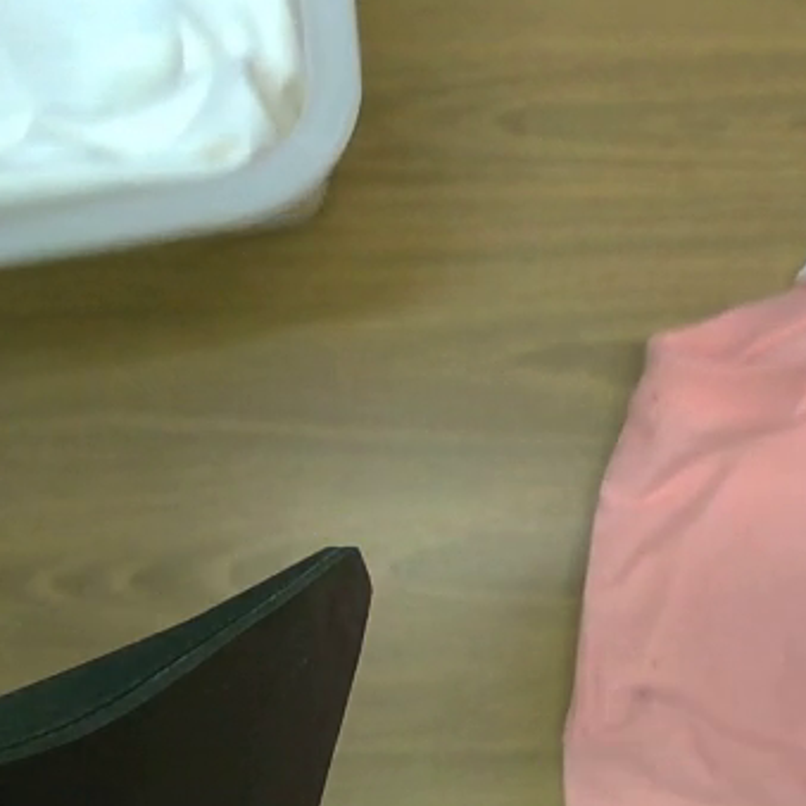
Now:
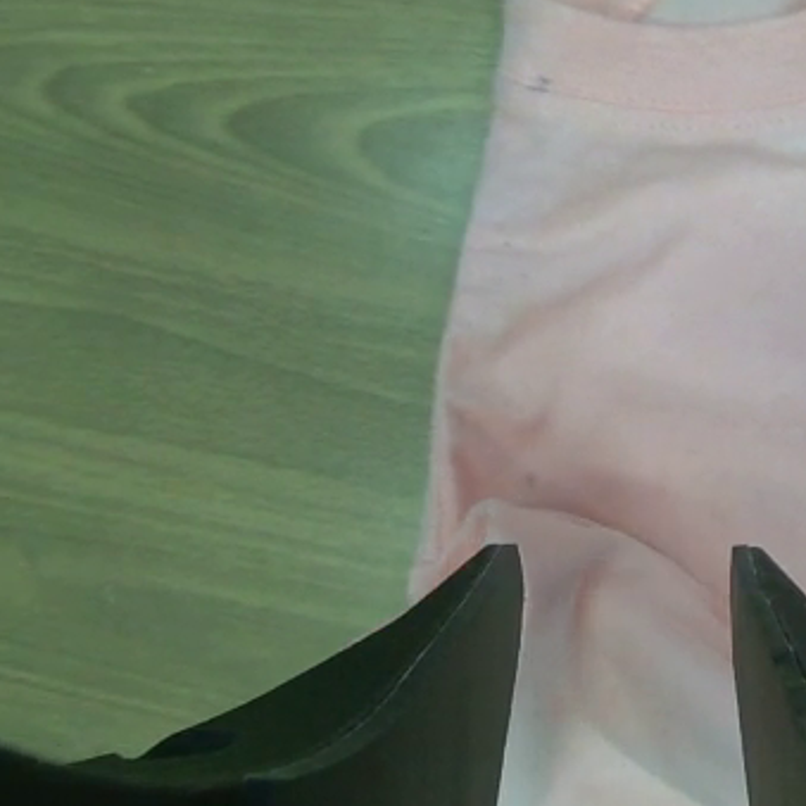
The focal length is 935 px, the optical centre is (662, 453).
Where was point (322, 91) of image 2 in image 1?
[200, 546]
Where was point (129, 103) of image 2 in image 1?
[54, 582]
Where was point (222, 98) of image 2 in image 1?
[125, 565]
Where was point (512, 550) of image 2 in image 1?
on the gripper
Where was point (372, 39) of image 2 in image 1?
[232, 505]
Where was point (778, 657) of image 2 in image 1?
on the gripper
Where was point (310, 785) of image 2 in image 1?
on the gripper
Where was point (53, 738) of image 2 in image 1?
out of view
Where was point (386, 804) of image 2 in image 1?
on the gripper
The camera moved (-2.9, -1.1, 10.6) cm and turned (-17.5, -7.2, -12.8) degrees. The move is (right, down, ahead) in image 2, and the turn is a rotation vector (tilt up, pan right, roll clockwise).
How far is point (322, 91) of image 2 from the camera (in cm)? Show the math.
Match in image 1: (200, 546)
Lens distortion: small
With the camera's turn undone = (200, 546) rotated by (17.5, 7.2, 12.8) degrees = (349, 171)
Parallax in y = 171 - 91 = 80 px
Pixels from centre = 171 - 453 = -282 px
Depth = (focal length * move down - pixels from centre * move ahead) / parallax = (935 * (-1.1) - (-282) * 10.6) / 80 = (-1028.5 - (-2989.2)) / 80 = 1960.7 / 80 = 24.5 cm
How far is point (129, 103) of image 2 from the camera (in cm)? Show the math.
Match in image 1: (54, 582)
Lens distortion: too large to triangulate
Depth by eye: about 24.1 cm
